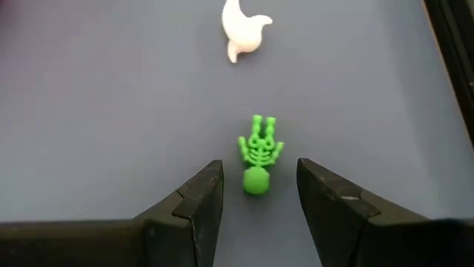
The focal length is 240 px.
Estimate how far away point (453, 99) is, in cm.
12.1
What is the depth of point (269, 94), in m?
0.122
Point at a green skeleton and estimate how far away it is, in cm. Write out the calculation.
Location: (261, 149)
Opposite edges: (257, 115), (266, 191)
Span in the image = √((266 - 257)² + (191 - 115)²) = 77 px
Actual span ≈ 3.3 cm
Depth = focal length · actual span / span in the image = 240 · 3.3 / 77 = 10.3 cm
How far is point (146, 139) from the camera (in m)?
0.117
